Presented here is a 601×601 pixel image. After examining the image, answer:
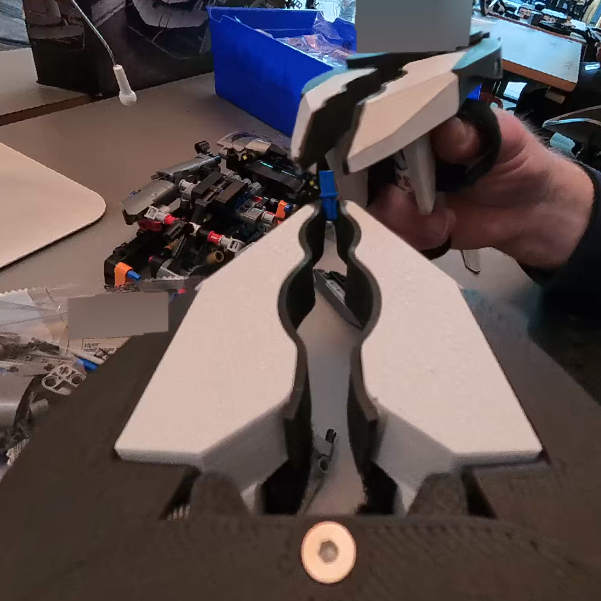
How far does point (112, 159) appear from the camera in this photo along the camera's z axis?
0.405 m

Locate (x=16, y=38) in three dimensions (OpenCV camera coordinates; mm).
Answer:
(-1585, -1500, 2408)

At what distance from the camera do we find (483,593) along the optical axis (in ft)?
0.160

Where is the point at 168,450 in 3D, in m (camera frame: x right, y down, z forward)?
(-0.019, 0.021, 0.068)

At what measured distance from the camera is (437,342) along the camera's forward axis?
0.267 feet

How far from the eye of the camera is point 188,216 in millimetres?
320

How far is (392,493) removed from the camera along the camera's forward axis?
0.227 metres

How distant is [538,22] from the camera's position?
2216 millimetres

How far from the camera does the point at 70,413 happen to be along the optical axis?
0.245ft

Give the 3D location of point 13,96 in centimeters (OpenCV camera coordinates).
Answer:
(-30.1, -22.1, 46.0)

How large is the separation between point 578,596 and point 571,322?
1.057 ft

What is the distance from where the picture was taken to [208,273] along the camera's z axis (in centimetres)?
28.8

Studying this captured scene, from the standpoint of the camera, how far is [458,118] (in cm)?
17.4
